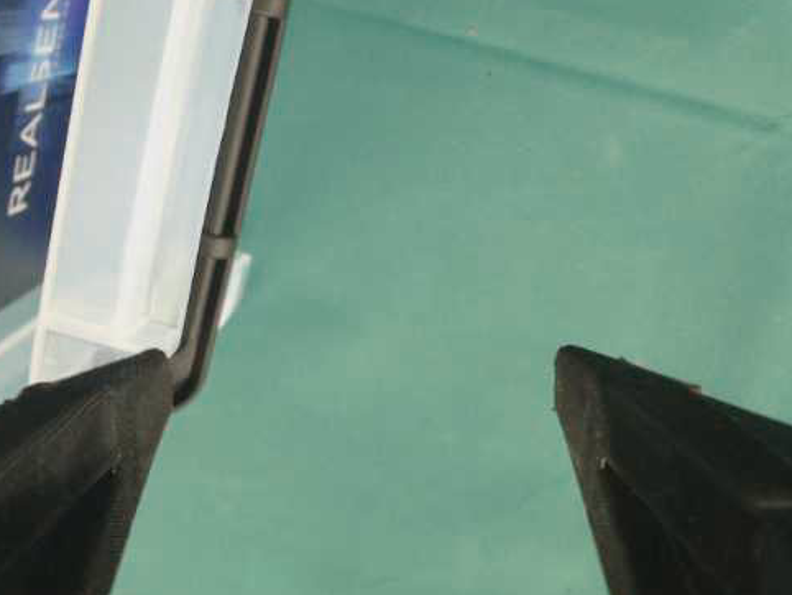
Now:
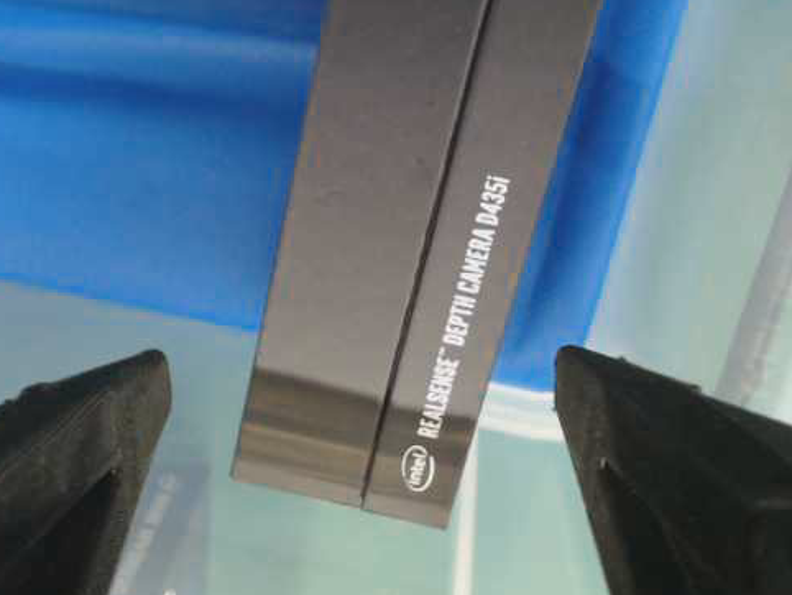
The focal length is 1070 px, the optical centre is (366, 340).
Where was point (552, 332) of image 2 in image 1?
hidden
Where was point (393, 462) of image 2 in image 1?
out of view
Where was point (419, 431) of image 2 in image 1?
out of view
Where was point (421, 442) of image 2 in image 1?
out of view
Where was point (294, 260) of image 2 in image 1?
out of view
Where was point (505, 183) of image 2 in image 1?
out of view
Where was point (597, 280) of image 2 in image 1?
hidden
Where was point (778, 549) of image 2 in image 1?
on the gripper
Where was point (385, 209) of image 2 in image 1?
out of view
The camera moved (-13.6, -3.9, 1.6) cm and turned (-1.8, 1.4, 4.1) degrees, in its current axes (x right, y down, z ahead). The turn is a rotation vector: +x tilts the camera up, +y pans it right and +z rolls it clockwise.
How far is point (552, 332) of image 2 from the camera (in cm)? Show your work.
Same point in image 1: hidden, so can't triangulate
Estimated depth ≈ 32.1 cm
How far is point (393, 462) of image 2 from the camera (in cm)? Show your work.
Same point in image 1: out of view, so can't triangulate
Estimated depth ≈ 24.2 cm
